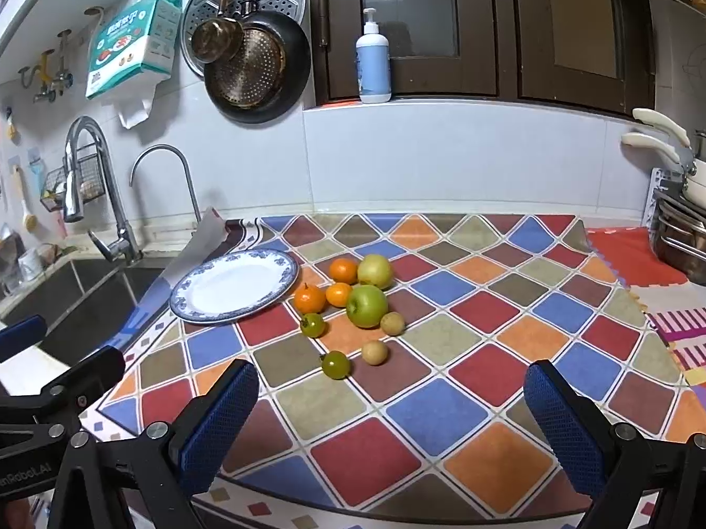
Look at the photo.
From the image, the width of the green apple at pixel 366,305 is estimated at 1.8 in.
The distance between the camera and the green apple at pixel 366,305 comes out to 14.1 in.
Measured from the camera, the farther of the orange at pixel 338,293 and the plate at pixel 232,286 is the plate.
